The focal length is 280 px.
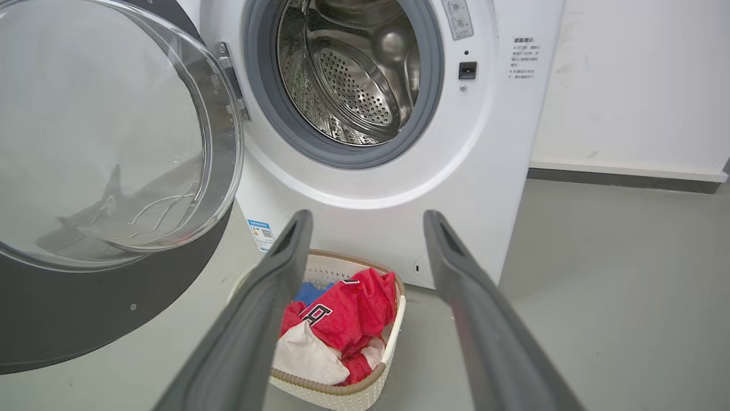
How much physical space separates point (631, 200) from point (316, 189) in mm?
957

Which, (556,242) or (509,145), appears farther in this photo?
(556,242)

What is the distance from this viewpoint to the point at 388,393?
0.506 metres

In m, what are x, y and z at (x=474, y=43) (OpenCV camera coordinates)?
(0.144, -0.206, 0.358)

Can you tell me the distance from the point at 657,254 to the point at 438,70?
0.754 metres

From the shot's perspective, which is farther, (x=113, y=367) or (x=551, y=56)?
(x=113, y=367)

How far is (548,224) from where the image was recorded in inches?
31.99

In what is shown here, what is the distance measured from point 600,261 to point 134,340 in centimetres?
113.8

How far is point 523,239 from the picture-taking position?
775 millimetres

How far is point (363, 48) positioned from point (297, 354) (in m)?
0.747

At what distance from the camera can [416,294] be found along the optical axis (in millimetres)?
670

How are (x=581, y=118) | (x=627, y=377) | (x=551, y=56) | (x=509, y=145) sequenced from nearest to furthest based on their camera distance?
(x=551, y=56) → (x=509, y=145) → (x=627, y=377) → (x=581, y=118)

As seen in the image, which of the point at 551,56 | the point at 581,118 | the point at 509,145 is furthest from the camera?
the point at 581,118

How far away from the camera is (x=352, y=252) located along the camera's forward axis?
65.4cm

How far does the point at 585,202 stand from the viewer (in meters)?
0.867

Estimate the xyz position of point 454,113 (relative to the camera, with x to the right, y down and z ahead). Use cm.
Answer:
(13.6, -13.3, 41.9)

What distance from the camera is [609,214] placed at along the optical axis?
80.6cm

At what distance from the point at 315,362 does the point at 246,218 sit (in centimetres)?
40.8

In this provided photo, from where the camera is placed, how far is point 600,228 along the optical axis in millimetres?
770

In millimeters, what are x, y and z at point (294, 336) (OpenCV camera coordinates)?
(-114, 223, 475)

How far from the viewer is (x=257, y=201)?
67.5 centimetres

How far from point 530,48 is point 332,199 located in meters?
0.412

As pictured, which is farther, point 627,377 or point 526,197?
point 526,197
